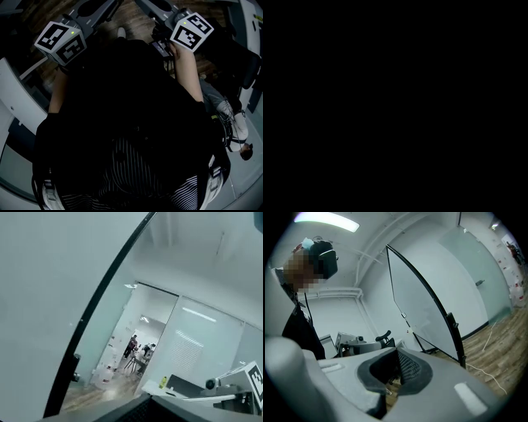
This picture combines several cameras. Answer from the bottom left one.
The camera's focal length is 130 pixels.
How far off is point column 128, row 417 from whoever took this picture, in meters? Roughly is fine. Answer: ~0.07 m.
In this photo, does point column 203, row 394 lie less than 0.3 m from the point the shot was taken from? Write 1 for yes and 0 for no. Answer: 1
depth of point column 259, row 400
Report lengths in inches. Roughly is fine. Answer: ~4 in.
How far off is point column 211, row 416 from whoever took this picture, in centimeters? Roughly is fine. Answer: ~6 cm.
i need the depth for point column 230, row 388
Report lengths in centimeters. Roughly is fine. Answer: ~14 cm.
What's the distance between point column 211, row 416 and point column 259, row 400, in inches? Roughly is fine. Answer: ~6 in.
